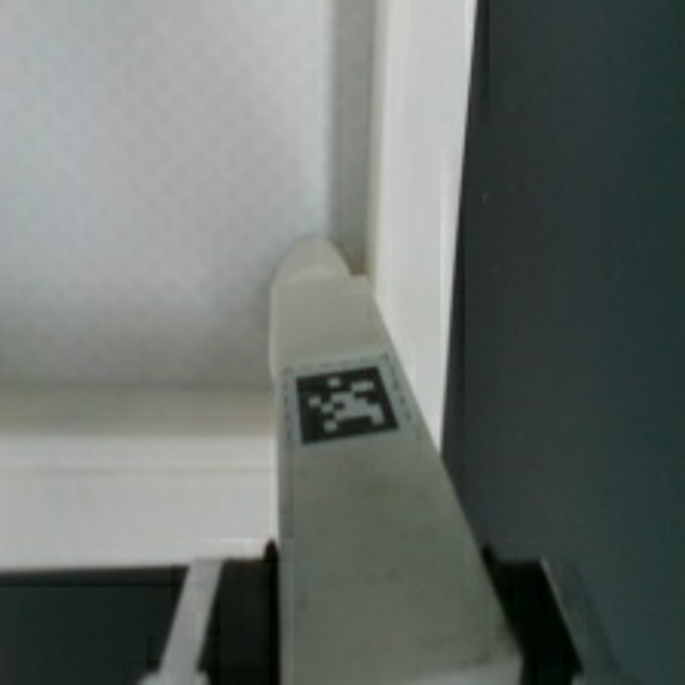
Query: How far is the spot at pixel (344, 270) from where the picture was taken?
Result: Approximately 17.0 centimetres.
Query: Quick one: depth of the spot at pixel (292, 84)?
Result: Around 17.0 centimetres.
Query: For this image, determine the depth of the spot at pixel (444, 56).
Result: Roughly 14.9 centimetres.
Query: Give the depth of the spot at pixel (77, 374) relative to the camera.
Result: Roughly 18.0 centimetres from the viewpoint.
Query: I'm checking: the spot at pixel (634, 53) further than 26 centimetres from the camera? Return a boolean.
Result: False
